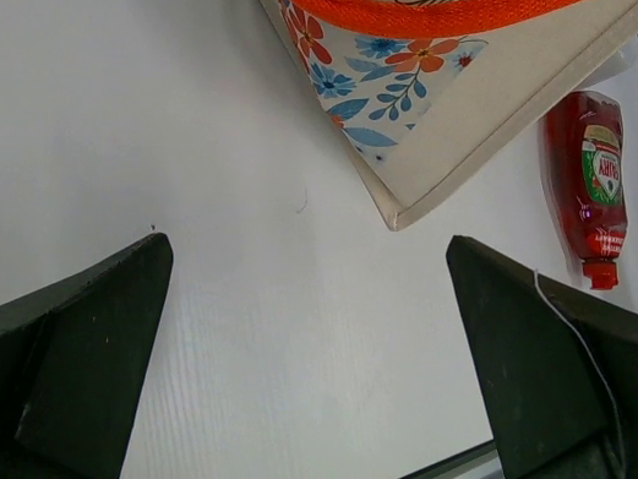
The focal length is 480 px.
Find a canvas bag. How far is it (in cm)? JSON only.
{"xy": [430, 71], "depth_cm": 30.4}
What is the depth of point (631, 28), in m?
0.25
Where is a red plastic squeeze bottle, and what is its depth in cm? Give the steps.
Pixel: (584, 123)
Endpoints: (581, 92), (591, 286)
Apparent size = √((591 - 581)² + (286 - 92)²) = 194 px
Physical size ≈ 20.4 cm
Depth = focal length × physical size / apparent size = 480 × 20.4 / 194 = 50.5 cm
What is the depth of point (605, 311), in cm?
8.7
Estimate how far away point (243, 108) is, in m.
0.35
